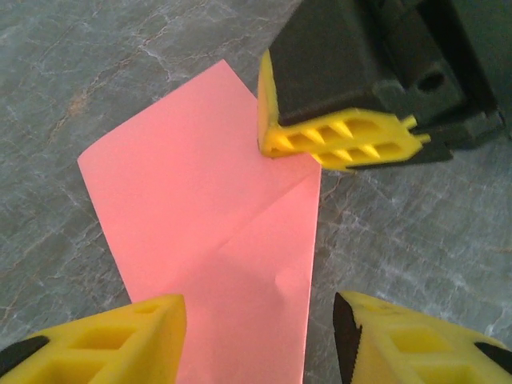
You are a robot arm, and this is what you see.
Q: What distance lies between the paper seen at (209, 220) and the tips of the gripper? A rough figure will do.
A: 3 inches in a straight line.
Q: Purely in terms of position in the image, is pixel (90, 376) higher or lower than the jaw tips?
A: Pixel (90, 376) is lower in the image.
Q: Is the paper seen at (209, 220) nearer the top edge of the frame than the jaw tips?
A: Yes.
